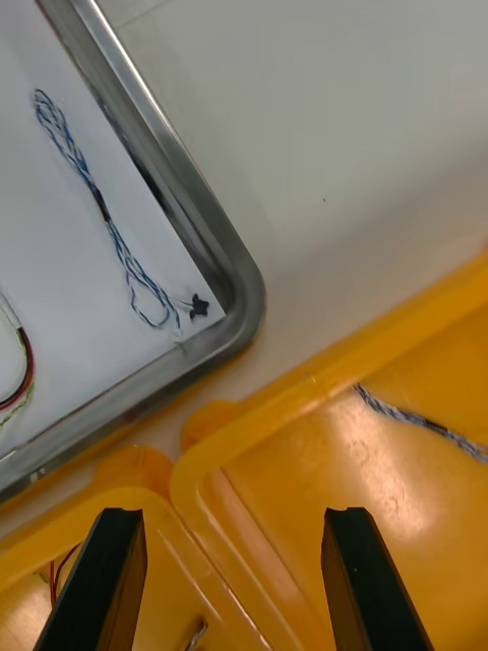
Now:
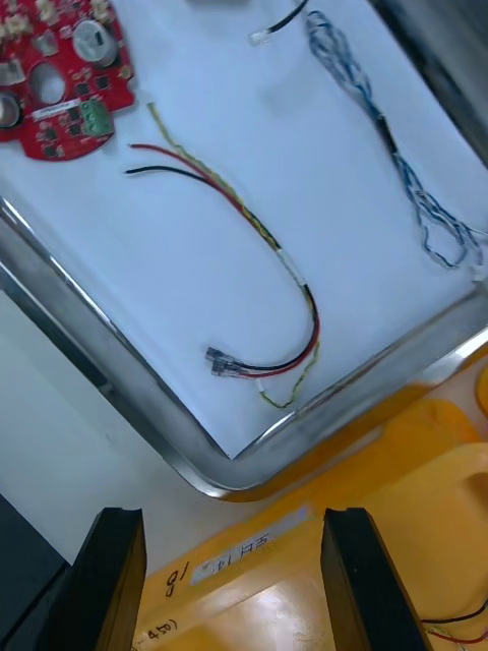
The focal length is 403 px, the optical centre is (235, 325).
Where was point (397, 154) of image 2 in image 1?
[109, 222]
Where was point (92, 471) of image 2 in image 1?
out of view
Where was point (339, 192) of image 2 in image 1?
[56, 247]
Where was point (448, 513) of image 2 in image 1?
[157, 555]
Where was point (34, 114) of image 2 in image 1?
out of view
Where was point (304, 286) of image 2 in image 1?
[19, 329]
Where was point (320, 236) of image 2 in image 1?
[37, 285]
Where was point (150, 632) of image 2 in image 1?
out of view
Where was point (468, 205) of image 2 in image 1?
[169, 275]
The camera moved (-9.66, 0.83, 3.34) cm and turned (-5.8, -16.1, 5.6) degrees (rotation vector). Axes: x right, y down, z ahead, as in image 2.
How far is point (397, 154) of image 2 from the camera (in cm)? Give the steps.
Same point in image 1: (109, 222)
Lens distortion: small
Corrected for the turn = (109, 222) rotated by (5.8, 16.1, -5.6) degrees = (213, 191)
Parallax in x = 213 - 397 = -184 px
Pixels from centre = 213 - 235 = -22 px
Depth = (focal length · move right - pixels from centre · move ahead) / parallax = (403 · (-9.66) - (-22) · 3.34) / (-184) = (-3892.98 - (-73.48)) / (-184) = -3819.5 / (-184) = 20.8 cm
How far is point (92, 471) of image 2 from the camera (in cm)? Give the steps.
Same point in image 1: out of view, so can't triangulate
Depth by eye ≈ 28.0 cm
